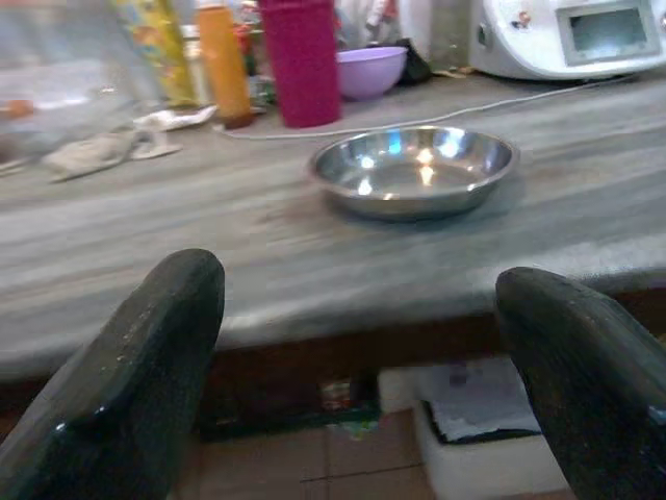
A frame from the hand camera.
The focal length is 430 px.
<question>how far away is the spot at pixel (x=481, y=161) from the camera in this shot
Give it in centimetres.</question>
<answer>around 33.1 cm</answer>
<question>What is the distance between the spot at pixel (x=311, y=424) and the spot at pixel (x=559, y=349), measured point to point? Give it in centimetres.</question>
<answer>around 98.6 cm</answer>
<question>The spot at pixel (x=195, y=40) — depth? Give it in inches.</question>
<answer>around 26.8 in</answer>
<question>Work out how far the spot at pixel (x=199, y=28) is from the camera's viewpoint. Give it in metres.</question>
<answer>around 0.528 m</answer>
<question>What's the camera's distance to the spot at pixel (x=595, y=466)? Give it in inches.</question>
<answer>around 2.6 in</answer>
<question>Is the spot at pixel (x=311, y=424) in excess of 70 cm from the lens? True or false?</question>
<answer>true</answer>
